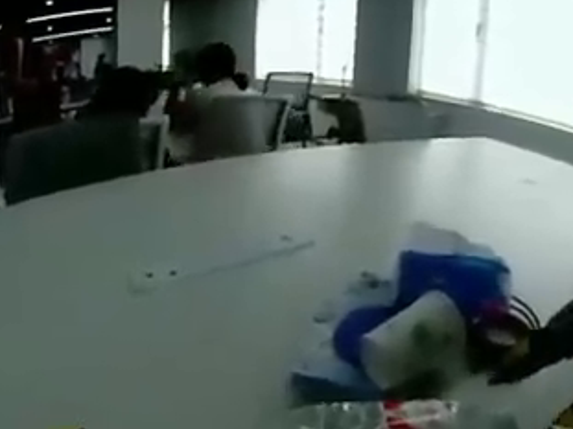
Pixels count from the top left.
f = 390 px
How far does pixel (314, 13) lie from the point of view of this shot?
3.56 meters.
From this vantage point, how far off is pixel (406, 89)?
2.81 meters.
Camera distance of pixel (148, 417)?
0.30 meters.
